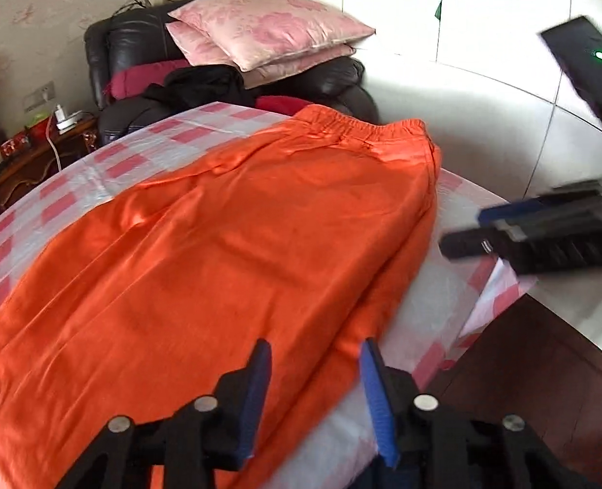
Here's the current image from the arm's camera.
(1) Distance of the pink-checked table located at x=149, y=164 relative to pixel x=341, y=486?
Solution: 39.2 centimetres
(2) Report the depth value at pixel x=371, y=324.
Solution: 15.6 centimetres
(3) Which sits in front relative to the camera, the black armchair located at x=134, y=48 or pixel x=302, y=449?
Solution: pixel x=302, y=449
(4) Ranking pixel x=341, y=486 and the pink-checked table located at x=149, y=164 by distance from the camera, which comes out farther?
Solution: the pink-checked table located at x=149, y=164
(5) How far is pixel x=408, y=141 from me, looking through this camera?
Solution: 27.4 centimetres
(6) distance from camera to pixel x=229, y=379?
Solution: 8.7 centimetres
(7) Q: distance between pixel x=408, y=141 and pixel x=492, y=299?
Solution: 19.3 centimetres
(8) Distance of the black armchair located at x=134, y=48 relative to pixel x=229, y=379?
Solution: 127.4 centimetres
